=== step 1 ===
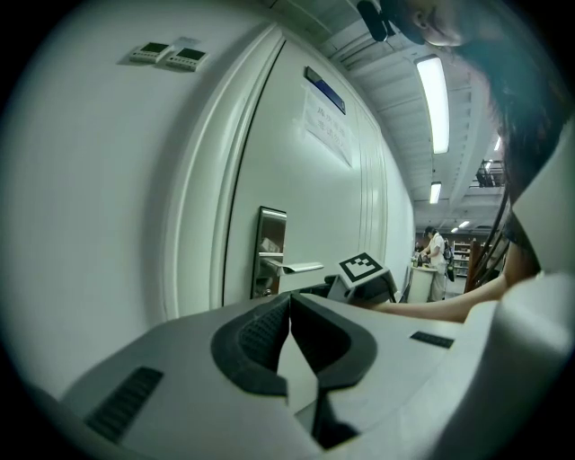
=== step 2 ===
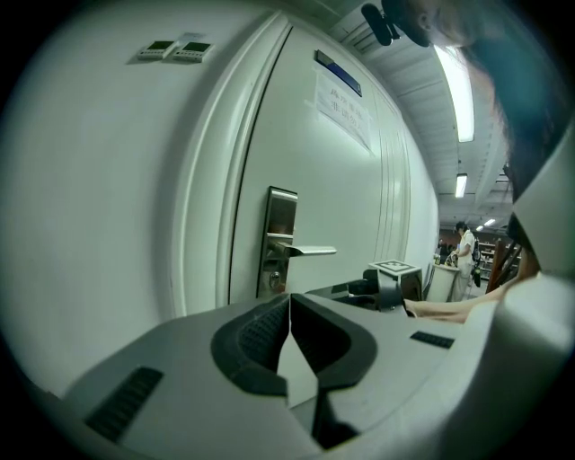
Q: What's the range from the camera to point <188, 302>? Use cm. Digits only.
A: 20.0
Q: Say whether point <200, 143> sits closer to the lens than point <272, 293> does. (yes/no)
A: Yes.
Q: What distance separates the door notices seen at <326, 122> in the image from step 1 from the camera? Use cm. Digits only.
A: 44.3
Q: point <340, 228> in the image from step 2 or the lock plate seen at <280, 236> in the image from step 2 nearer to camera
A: lock plate seen at <280, 236> in the image from step 2
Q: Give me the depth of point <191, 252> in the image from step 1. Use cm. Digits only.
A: 19.9
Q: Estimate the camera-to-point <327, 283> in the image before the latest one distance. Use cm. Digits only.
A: 20.2
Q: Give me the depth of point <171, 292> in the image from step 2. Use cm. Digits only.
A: 18.5
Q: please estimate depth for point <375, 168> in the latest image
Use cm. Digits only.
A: 50.1
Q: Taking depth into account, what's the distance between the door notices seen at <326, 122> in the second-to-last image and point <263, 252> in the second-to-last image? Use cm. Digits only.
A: 53.5
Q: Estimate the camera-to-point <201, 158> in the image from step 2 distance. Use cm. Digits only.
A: 19.7
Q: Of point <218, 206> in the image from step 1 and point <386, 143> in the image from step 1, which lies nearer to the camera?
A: point <218, 206> in the image from step 1
